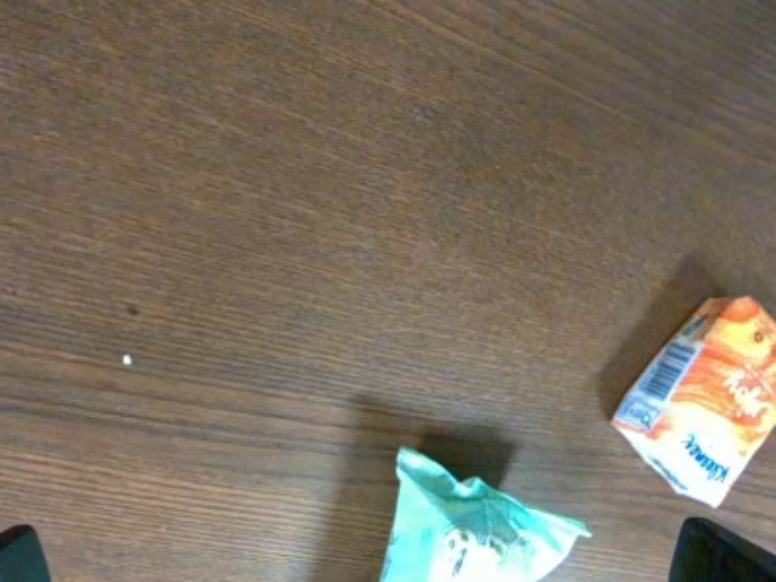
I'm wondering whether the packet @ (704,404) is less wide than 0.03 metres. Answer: no
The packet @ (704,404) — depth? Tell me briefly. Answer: In this image, the depth of the packet @ (704,404) is roughly 26 centimetres.
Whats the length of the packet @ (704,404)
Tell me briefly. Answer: Judging from the image, the packet @ (704,404) is about 8 centimetres long.
